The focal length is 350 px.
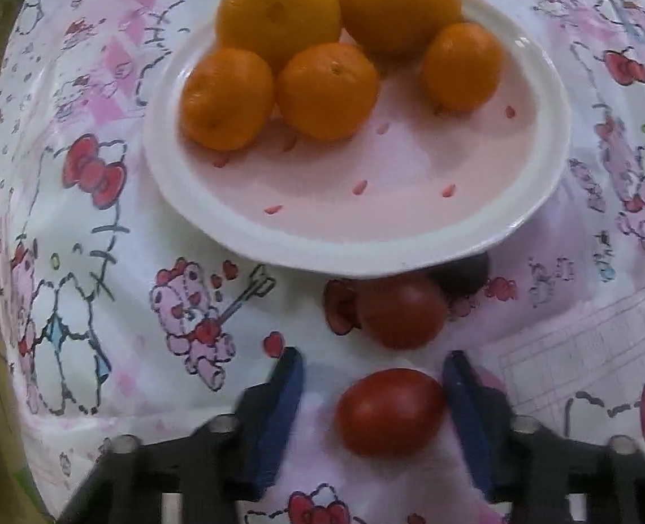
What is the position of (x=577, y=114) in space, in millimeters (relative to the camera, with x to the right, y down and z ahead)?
(129, -79, 133)

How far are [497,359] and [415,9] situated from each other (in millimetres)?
158

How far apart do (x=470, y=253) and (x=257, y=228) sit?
7.2cm

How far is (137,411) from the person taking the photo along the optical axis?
4.68 inches

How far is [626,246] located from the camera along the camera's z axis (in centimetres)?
12.0

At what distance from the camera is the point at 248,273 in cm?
13.7

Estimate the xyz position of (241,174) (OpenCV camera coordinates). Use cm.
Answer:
(-3.5, -3.7, 14.5)

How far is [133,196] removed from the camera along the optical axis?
0.465ft

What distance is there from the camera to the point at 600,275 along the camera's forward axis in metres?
0.119

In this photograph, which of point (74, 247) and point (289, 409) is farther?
point (74, 247)

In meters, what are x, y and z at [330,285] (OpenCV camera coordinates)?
(0.003, 0.009, 0.133)

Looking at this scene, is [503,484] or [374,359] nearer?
[503,484]

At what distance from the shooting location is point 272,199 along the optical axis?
5.49 inches

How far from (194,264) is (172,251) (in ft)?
0.039

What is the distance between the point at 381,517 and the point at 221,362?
8.5 cm

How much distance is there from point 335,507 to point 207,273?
104mm

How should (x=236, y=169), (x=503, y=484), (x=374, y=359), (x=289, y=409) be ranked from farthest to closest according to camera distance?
(x=236, y=169) → (x=374, y=359) → (x=289, y=409) → (x=503, y=484)

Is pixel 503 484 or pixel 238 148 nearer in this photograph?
pixel 503 484

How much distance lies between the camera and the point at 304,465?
0.369 feet

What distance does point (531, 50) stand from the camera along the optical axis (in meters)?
0.133

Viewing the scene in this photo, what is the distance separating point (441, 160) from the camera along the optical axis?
14.3 centimetres

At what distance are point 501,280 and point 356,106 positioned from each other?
90mm

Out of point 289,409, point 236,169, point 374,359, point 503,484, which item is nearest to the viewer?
point 503,484
